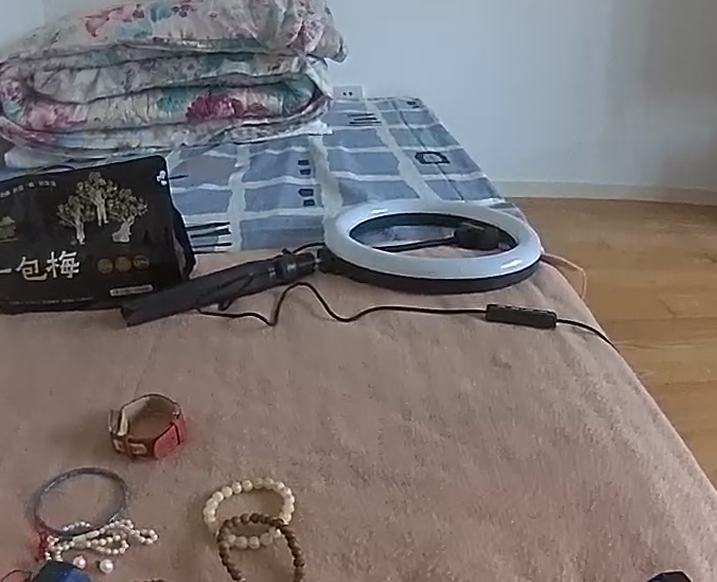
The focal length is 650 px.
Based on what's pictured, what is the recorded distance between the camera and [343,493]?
416 millimetres

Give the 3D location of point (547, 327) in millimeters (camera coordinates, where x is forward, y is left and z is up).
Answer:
(609, -182, -32)

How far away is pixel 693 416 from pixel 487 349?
0.641 metres

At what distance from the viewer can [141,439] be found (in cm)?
44.5

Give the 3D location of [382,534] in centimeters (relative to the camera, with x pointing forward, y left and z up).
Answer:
(38.4, -1.5, -15.1)

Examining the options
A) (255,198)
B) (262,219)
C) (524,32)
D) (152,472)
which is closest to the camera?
(152,472)

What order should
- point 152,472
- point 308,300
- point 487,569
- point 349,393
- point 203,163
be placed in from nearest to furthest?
point 487,569
point 152,472
point 349,393
point 308,300
point 203,163

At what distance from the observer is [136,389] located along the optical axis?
1.734 ft

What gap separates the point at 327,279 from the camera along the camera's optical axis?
0.704 metres

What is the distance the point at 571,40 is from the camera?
1722mm

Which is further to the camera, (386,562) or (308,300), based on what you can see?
(308,300)

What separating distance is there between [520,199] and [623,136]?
393 millimetres

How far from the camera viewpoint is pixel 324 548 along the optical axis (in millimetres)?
374

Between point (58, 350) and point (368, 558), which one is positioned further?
point (58, 350)

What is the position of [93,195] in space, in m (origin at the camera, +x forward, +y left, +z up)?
(0.614, 0.264, 0.101)

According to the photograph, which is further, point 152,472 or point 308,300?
point 308,300

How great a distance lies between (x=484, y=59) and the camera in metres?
1.736

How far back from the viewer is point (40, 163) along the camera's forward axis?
4.099 feet

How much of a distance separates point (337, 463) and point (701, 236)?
5.388ft

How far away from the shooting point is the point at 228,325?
0.620 metres

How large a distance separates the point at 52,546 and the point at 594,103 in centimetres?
185.3

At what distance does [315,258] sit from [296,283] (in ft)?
0.184

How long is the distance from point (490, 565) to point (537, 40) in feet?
5.501
